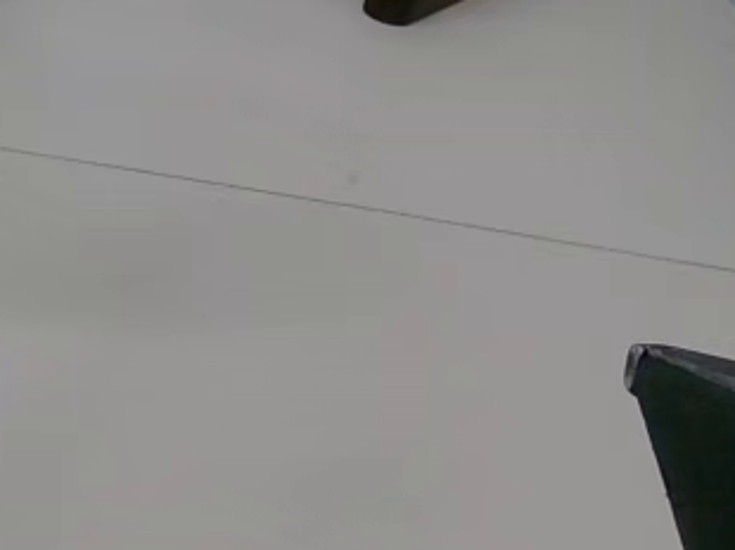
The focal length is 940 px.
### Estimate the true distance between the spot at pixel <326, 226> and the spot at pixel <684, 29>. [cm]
33.1 centimetres

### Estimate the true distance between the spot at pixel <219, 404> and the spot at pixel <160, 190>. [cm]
9.1 centimetres

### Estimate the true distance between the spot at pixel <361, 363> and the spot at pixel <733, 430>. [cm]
15.6 centimetres

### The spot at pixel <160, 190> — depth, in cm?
28.0 centimetres

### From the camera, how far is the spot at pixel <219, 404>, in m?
0.213 metres

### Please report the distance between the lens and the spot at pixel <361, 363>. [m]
0.241 metres

